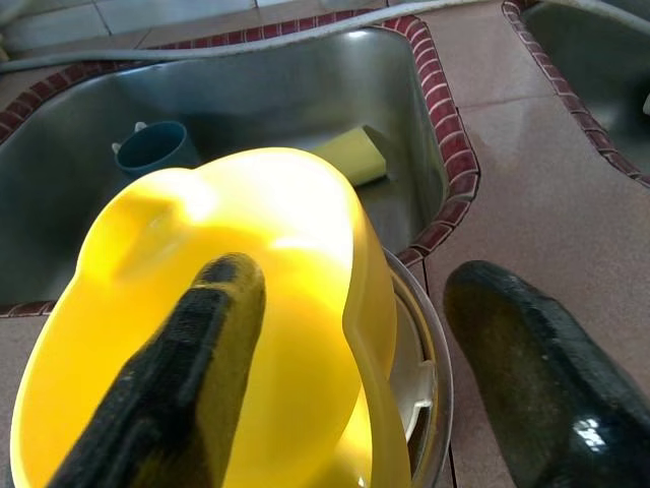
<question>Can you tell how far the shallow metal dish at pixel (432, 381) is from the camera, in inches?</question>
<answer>4.9 in</answer>
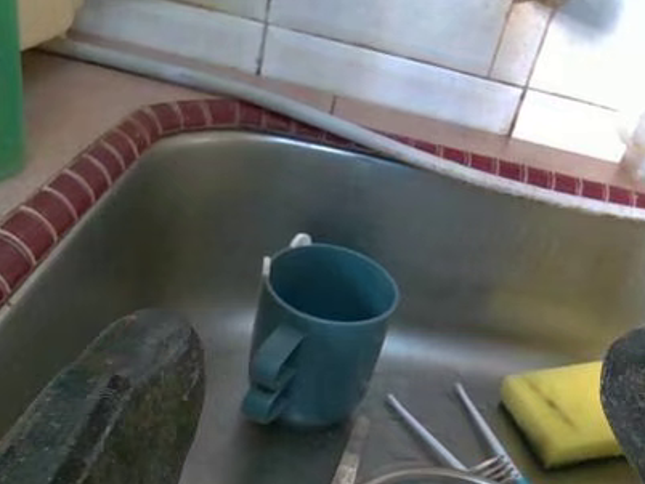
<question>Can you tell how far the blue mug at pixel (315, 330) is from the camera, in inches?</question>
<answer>13.5 in</answer>
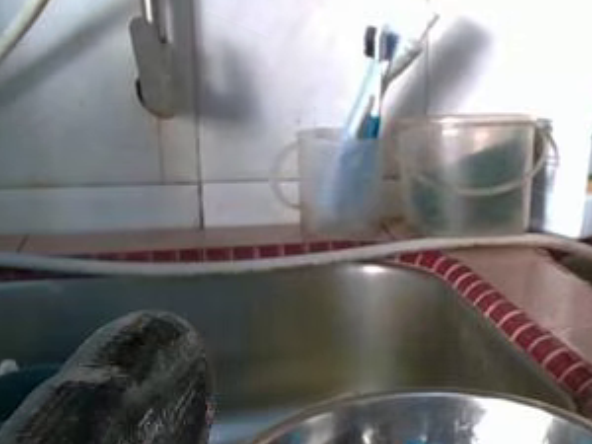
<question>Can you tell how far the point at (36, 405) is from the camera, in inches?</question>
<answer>3.0 in</answer>
